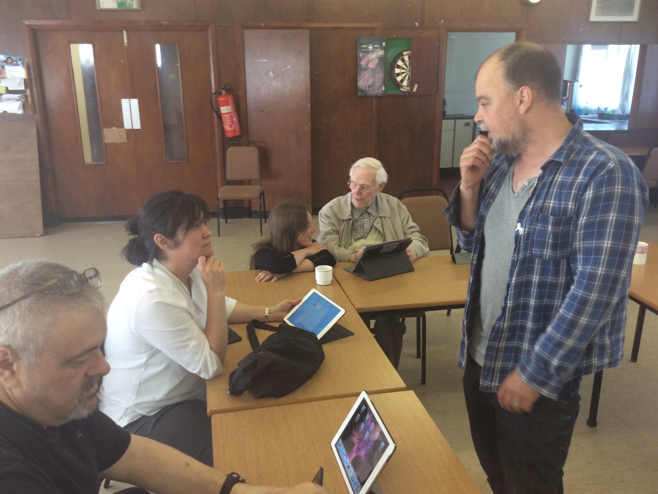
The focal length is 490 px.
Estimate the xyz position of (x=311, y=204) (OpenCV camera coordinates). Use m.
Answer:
(-0.23, -0.56, 6.48)

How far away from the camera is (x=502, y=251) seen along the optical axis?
148 cm

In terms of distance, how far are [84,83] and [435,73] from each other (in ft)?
14.0

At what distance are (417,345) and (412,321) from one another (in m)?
0.50

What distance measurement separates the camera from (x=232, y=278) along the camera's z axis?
2.58 metres

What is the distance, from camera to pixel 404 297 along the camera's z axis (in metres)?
2.26

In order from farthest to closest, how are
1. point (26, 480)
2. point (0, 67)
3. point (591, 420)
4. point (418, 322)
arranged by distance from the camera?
1. point (0, 67)
2. point (418, 322)
3. point (591, 420)
4. point (26, 480)

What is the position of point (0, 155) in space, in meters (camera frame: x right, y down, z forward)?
(-3.84, -1.07, 5.74)

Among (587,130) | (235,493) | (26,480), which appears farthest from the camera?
(587,130)

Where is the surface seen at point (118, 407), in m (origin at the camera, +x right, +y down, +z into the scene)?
(-0.71, 0.54, 1.67)

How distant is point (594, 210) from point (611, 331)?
0.35 metres

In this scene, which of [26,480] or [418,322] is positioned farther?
[418,322]

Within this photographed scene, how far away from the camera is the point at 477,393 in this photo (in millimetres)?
1643

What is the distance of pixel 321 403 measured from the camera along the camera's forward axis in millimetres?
1479

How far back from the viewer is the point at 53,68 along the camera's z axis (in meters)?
5.74

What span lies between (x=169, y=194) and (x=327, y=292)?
0.90 m

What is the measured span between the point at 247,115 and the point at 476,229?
4921 millimetres

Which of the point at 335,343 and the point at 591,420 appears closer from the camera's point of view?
the point at 335,343

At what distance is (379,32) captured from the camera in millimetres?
5961

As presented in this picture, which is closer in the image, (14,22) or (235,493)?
(235,493)

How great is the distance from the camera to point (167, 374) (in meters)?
1.67

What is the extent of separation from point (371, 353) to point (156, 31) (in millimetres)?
5386

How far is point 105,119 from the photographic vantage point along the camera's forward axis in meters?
5.98
